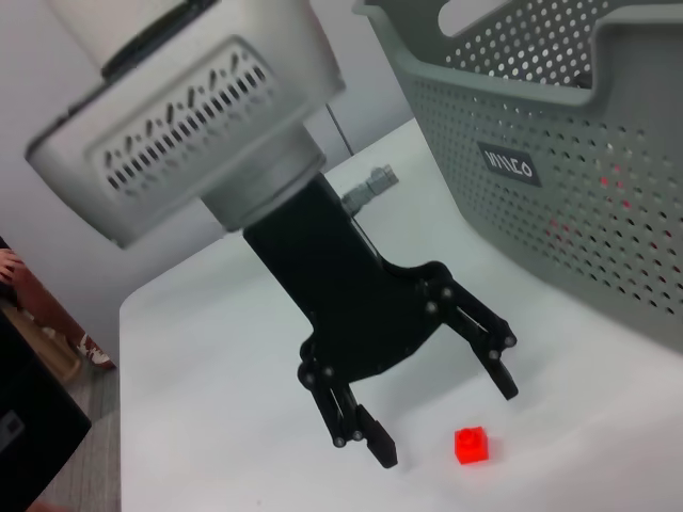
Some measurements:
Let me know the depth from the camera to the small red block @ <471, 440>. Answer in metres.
0.340 metres, roughly.
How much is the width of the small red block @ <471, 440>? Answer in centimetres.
Best guess: 1.7 centimetres.
